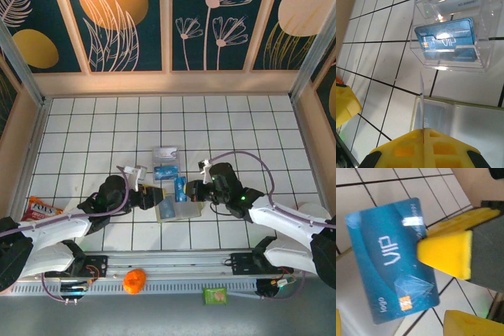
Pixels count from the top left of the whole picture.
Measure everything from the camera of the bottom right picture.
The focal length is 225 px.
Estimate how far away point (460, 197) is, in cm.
58.6
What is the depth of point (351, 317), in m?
0.210
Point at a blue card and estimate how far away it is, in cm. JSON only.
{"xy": [389, 256], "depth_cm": 15.9}
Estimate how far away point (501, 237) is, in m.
0.144
